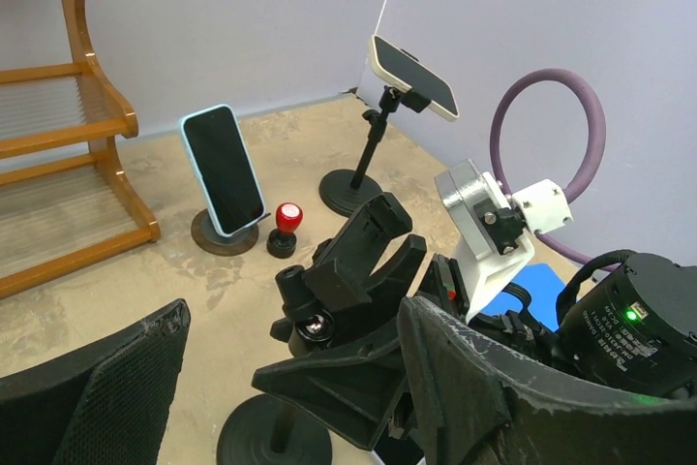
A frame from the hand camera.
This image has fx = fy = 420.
<question>Answer right or left: which side of the red knob at x=290, y=213 is the gripper on in the image?</question>
<answer>right</answer>
<question>Is the gripper to the right or left of the phone at x=210, y=131 in the image?</question>
<answer>right</answer>
<question>Moving left or right — which one takes the gripper away from the stand at x=222, y=246?</question>
<answer>right</answer>
<question>If someone slid the phone at x=210, y=131 over to the stand at x=222, y=246, would it travel up or down in the frame?</question>
<answer>down</answer>
<question>If the red knob at x=290, y=213 were slid to the phone at x=210, y=131, which way would it move in the image, down or up?</question>
<answer>up</answer>
<question>Would advancing the gripper 60 centimeters along its pointing direction leave the fingertips short of the point level with the red knob at x=290, y=213?</question>
<answer>no</answer>
